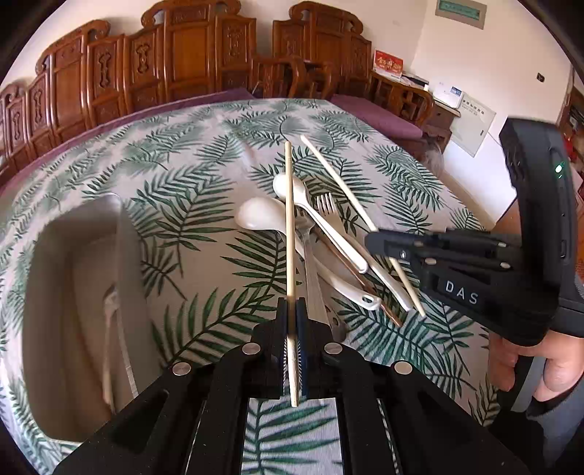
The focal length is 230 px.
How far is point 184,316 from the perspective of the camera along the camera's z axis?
161 mm

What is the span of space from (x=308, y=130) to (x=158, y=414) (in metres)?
0.471

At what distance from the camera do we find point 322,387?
66 mm

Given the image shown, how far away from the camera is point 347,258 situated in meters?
0.217

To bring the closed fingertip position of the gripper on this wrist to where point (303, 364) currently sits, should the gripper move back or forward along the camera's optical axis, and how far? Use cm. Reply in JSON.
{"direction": "back", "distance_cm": 5.5}

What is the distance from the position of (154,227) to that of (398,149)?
1.608 ft

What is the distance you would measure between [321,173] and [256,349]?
0.276 meters

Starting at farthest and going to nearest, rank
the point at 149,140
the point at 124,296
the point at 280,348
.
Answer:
1. the point at 149,140
2. the point at 124,296
3. the point at 280,348

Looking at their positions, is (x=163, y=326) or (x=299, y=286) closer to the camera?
(x=163, y=326)

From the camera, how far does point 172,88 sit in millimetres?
794

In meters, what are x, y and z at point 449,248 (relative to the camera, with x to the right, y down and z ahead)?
(0.123, 0.000, 0.144)

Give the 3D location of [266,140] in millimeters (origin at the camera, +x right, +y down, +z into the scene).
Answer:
(-43, -187, 355)

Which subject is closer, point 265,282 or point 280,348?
point 280,348

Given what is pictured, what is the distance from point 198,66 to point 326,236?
116.9 cm

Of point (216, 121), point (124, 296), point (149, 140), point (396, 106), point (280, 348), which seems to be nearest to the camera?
point (280, 348)

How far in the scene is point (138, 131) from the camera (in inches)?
14.28

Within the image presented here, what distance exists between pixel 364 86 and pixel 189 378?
1.688 m

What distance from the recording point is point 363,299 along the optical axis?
0.594ft

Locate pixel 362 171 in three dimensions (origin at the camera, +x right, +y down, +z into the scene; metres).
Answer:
(0.114, -0.123, 0.332)

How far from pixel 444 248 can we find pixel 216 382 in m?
0.169

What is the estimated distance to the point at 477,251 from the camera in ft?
0.417

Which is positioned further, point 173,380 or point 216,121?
point 216,121

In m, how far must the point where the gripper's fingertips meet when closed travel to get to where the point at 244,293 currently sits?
0.065

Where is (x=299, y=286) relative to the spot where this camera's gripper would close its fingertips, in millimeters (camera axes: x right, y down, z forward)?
(7, -2, 62)

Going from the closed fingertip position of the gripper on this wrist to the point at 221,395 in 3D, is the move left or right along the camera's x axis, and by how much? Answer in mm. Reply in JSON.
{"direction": "left", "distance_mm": 21}

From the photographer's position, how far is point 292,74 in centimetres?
58.5

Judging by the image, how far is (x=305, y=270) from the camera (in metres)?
0.202
